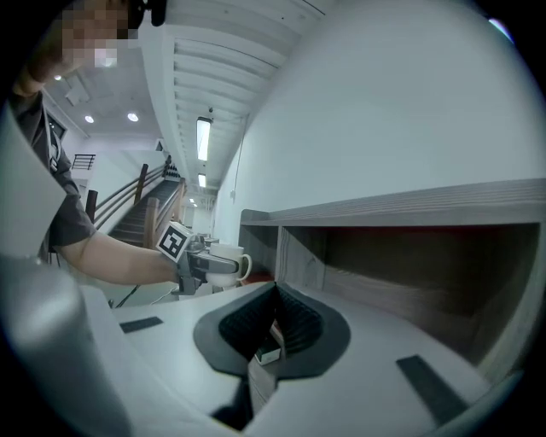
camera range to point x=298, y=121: 477 millimetres
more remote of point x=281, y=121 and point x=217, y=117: point x=217, y=117
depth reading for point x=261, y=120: 954 millimetres
